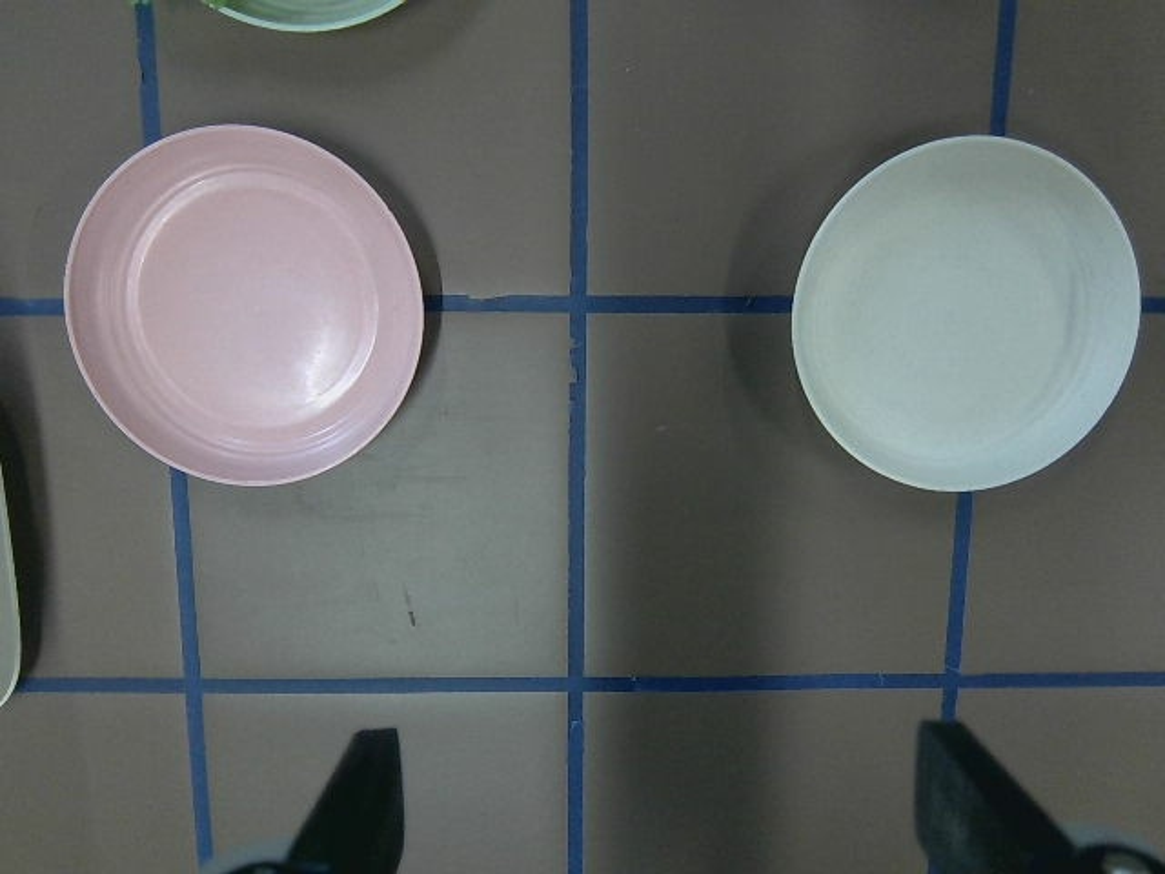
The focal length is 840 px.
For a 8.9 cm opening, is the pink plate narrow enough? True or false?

False.

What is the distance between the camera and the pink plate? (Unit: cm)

49.5

